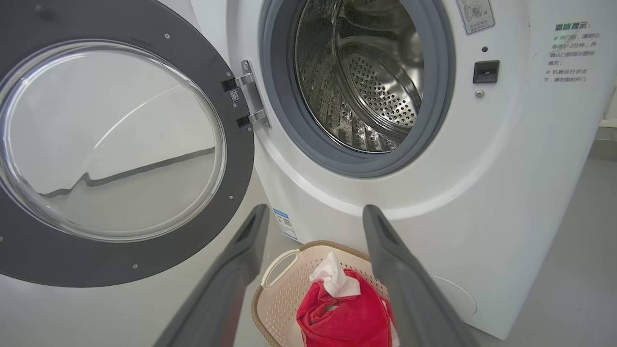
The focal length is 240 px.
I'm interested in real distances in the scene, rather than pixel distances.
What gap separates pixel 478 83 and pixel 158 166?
0.50m

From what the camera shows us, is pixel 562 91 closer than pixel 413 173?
Yes

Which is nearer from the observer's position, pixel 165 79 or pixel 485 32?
pixel 485 32

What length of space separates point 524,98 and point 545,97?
0.02 metres

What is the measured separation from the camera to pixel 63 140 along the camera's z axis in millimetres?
346

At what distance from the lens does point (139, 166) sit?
41.7 cm

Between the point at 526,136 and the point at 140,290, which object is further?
the point at 140,290

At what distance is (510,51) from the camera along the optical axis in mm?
210

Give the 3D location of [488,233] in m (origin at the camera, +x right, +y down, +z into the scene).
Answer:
(0.238, 0.054, 0.306)

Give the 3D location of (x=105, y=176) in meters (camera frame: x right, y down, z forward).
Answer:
(-0.337, -0.028, 0.386)

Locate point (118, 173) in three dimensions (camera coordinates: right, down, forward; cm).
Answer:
(-32.4, -3.3, 39.8)

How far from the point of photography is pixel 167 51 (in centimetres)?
38.4

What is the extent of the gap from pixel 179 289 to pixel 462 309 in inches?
28.81

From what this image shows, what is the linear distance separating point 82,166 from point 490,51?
1.855 feet

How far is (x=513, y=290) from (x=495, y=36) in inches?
13.06

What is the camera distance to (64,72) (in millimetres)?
322

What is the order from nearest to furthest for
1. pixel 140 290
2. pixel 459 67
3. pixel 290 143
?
pixel 459 67 → pixel 290 143 → pixel 140 290

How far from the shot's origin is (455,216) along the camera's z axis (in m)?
0.32

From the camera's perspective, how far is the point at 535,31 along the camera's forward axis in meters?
0.18

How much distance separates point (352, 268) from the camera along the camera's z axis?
1.686 ft

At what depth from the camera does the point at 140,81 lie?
0.38 metres

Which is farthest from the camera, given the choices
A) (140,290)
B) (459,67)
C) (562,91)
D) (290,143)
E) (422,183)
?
(140,290)

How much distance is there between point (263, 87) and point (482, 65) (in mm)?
363
